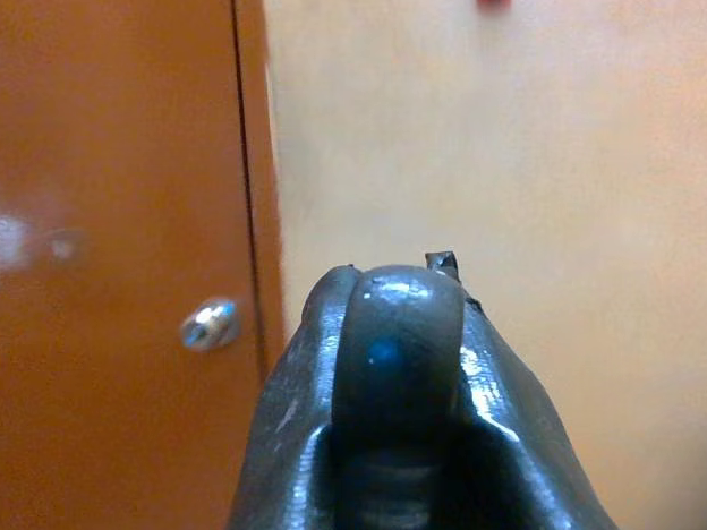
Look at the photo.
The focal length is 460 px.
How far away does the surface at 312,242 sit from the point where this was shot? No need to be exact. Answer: 0.59m
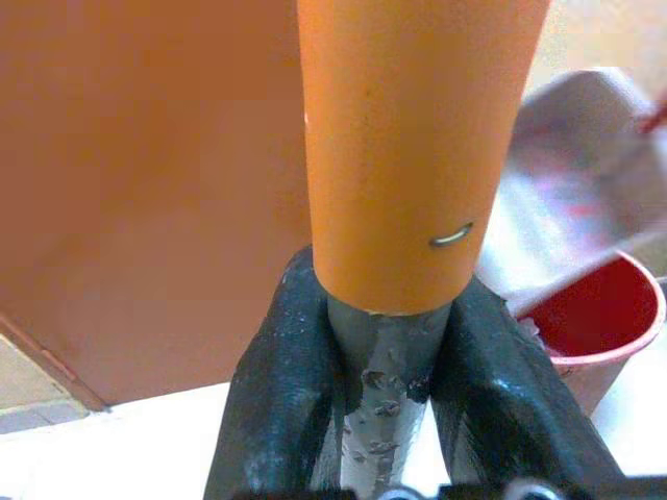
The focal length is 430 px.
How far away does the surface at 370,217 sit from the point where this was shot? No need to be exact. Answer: 0.05m
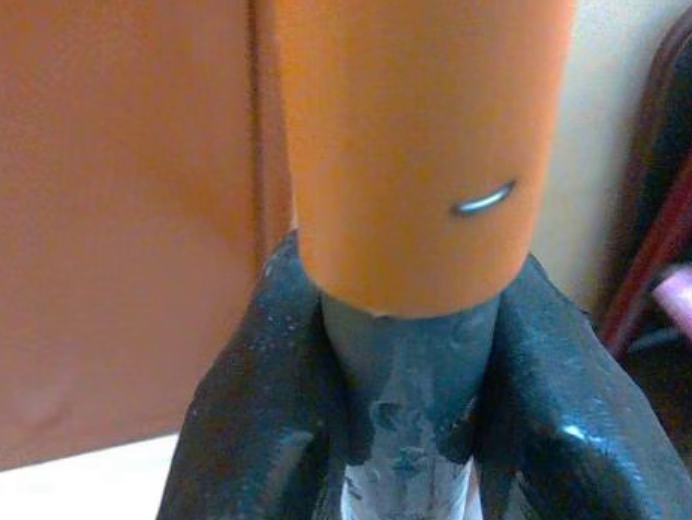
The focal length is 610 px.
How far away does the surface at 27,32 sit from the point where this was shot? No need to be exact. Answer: 0.50m
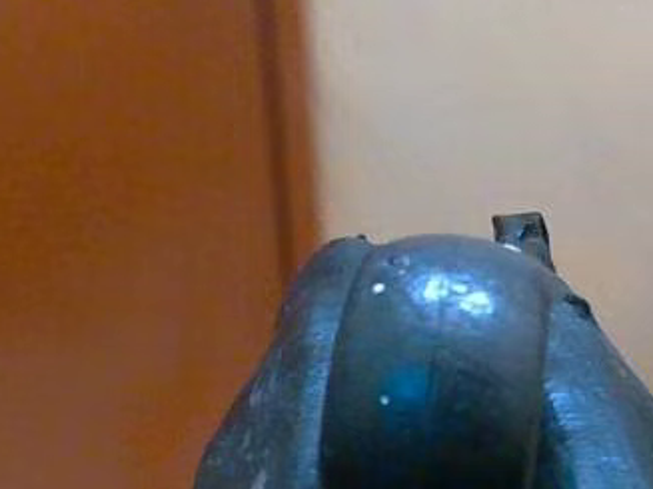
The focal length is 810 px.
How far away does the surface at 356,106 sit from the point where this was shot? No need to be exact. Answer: 0.71m
